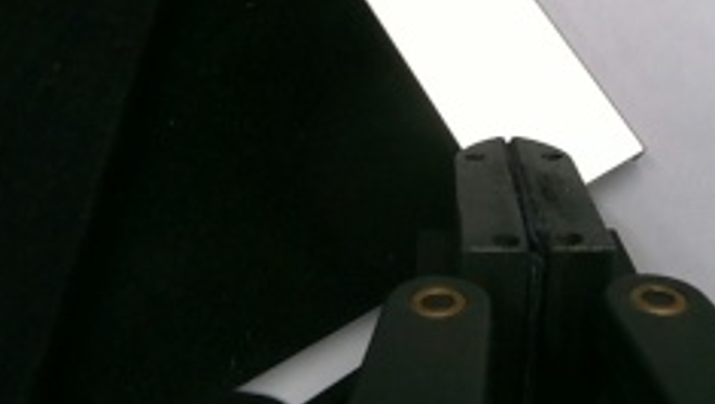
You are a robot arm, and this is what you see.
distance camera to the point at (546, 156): 96 mm.
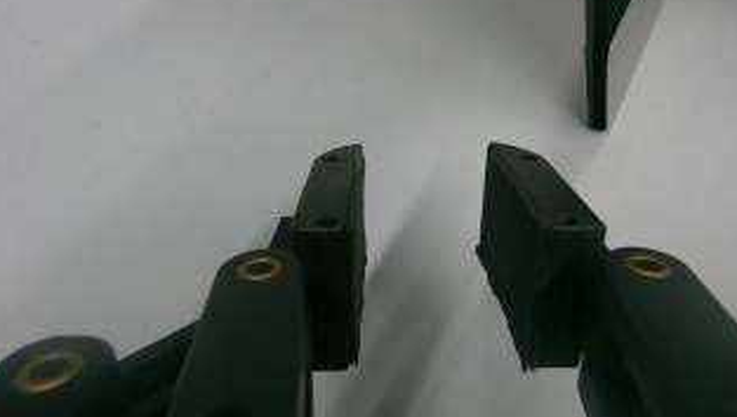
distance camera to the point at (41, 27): 149 mm.
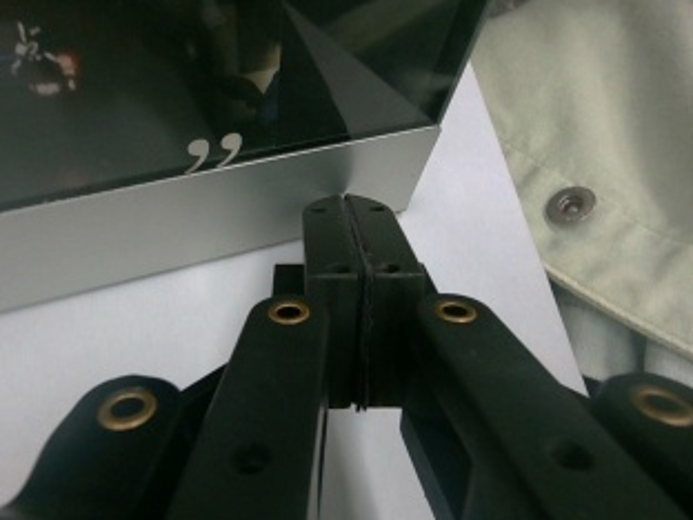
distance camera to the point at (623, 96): 212 mm.
